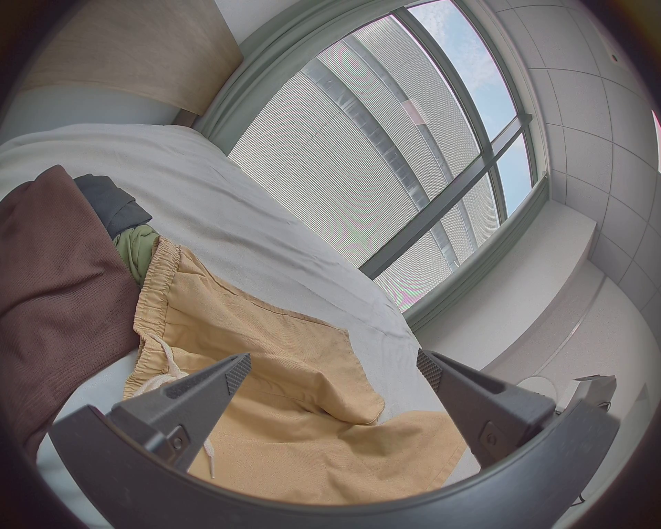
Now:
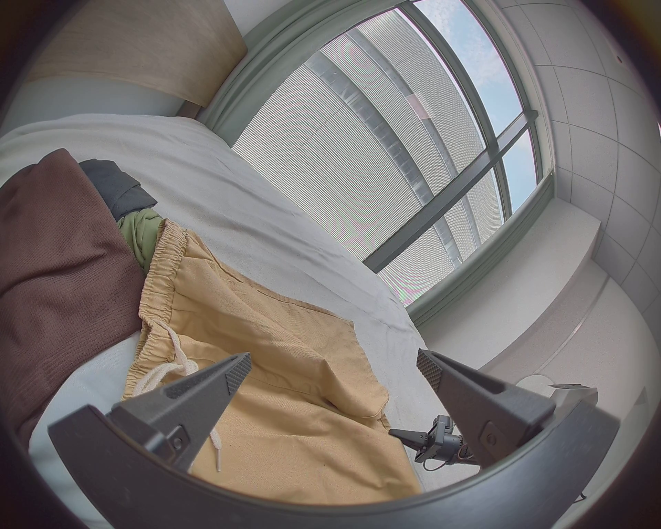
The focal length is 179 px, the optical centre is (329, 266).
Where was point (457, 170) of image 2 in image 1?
[452, 175]
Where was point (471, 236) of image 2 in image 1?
[468, 239]
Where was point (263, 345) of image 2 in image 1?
[255, 357]
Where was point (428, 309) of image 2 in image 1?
[426, 313]
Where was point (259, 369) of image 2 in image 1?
[253, 377]
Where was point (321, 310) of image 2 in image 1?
[315, 319]
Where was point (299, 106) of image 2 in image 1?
[294, 114]
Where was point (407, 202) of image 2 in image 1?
[404, 208]
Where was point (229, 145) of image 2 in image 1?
[225, 153]
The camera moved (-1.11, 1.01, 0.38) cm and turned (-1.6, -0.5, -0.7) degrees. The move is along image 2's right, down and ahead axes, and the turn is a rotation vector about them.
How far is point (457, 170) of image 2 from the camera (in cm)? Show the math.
Same point in image 1: (452, 175)
Lens distortion: too large to triangulate
Depth by eye ≈ 113.6 cm
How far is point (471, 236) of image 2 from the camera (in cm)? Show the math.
Same point in image 1: (468, 239)
Lens distortion: too large to triangulate
Depth by eye ≈ 144.0 cm
